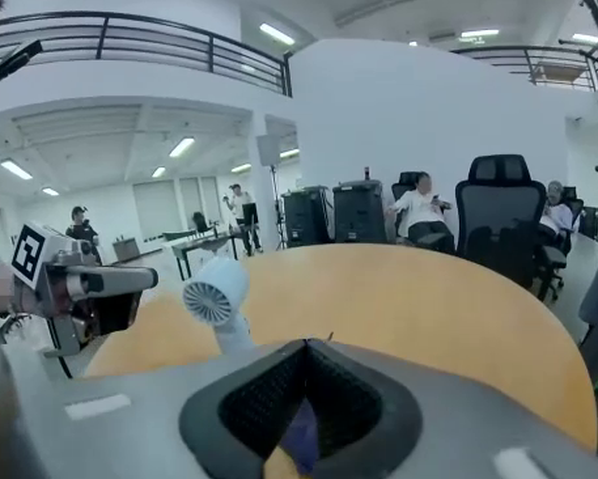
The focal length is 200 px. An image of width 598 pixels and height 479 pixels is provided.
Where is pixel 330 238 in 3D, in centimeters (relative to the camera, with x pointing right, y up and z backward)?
(42.0, 1.0, -263.5)

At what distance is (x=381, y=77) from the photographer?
1.904 metres

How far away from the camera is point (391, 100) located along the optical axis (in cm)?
190.9

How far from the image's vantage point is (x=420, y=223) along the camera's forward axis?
5.515 feet

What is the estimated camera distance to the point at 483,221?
789 mm

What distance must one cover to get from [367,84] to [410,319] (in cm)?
276.3

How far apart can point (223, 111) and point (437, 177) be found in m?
2.732

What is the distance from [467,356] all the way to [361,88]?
2.843 meters

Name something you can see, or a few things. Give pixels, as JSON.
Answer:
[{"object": "fan", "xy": [217, 299]}]

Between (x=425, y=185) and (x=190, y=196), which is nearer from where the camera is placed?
(x=425, y=185)

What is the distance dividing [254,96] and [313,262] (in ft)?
9.201

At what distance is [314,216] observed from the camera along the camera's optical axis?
2439mm

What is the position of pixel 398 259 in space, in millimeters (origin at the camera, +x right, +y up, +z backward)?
(304, -60, -561)

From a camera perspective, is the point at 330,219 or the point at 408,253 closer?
the point at 408,253

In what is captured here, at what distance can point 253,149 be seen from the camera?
258.4 cm

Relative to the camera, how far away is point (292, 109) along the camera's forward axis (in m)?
2.884

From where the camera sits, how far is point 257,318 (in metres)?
0.369

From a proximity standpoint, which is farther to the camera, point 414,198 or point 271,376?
point 414,198
